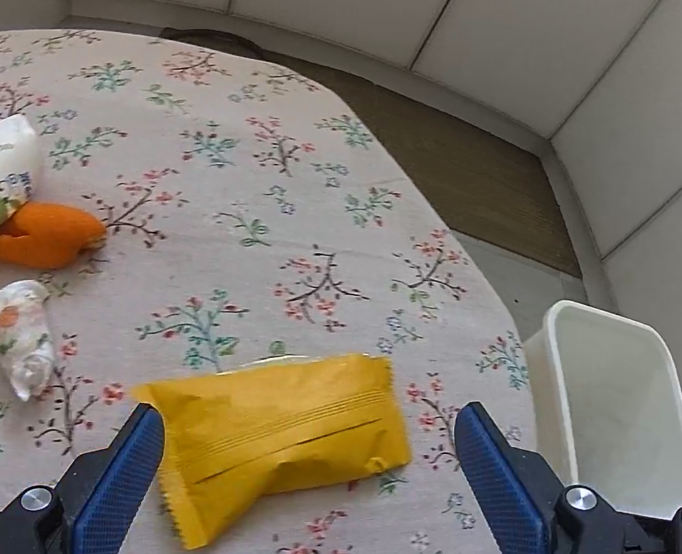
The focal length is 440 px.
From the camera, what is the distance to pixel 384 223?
0.309m

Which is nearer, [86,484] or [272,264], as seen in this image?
[86,484]

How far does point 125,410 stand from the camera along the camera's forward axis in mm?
177

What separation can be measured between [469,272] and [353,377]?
0.143 m

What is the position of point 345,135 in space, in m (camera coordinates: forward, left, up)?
(0.345, -0.004, 0.115)

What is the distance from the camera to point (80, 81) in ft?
0.860

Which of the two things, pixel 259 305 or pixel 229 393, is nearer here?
pixel 229 393

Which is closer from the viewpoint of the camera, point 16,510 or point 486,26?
point 16,510

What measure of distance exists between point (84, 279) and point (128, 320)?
0.116 ft

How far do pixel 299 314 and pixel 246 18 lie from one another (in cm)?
79.5

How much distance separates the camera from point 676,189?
23.45 inches

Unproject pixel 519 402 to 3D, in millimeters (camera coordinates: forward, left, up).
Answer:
(262, -117, -80)

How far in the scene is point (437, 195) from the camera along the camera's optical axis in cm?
79.4

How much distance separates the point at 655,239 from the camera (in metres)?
0.630

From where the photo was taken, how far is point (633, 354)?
1.293 ft

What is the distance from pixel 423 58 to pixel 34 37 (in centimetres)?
76.8

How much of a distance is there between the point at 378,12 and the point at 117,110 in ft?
2.271

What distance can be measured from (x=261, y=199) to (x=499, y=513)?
23.2 cm

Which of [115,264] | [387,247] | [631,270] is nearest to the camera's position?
[115,264]

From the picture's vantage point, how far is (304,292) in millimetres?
250

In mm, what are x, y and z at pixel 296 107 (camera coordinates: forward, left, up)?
(341, 35, 139)

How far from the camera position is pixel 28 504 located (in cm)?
5.8

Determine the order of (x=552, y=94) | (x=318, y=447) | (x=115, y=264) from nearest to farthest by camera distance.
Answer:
1. (x=318, y=447)
2. (x=115, y=264)
3. (x=552, y=94)
